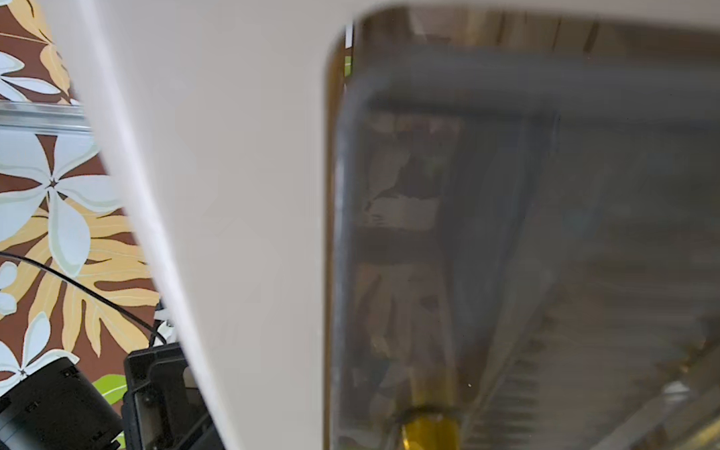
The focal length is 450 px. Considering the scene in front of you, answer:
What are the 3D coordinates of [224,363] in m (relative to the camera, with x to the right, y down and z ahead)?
(-0.025, 0.024, 0.082)

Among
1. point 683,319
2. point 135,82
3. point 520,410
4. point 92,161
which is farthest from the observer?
point 92,161

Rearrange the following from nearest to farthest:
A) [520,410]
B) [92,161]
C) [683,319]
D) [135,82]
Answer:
[135,82] < [683,319] < [520,410] < [92,161]

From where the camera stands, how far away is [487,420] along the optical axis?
91 mm

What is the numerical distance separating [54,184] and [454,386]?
84.1cm

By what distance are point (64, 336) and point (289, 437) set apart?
0.73m

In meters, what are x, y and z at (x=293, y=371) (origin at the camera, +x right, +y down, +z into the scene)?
(-0.012, 0.026, 0.082)

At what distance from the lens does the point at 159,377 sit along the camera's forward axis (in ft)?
0.68

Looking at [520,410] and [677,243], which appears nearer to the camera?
[677,243]

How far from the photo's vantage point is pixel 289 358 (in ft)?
0.26

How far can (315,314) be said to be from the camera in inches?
2.79

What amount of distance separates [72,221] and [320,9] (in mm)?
822

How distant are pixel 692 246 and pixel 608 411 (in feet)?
0.15

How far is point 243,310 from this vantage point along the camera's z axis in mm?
71

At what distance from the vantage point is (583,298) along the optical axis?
65 mm

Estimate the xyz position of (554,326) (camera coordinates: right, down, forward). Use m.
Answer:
(0.031, 0.015, 0.070)

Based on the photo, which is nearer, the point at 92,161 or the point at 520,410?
the point at 520,410

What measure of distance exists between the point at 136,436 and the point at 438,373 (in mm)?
171

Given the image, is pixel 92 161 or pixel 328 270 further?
pixel 92 161

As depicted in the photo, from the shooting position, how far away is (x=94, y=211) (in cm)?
73.4

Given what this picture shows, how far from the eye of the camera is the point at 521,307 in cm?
6.7

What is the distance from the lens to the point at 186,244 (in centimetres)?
6.2

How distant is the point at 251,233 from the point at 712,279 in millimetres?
64
